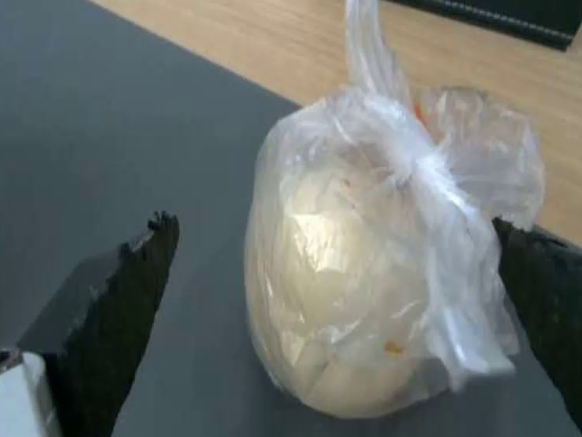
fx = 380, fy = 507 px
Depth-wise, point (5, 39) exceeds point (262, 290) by 14.7 centimeters.
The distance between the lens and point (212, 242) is 19.4 centimeters.
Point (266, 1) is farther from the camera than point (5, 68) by 4.7 centimeters.
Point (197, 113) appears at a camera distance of 23.8 centimeters.
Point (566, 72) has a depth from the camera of 26.4 centimeters.
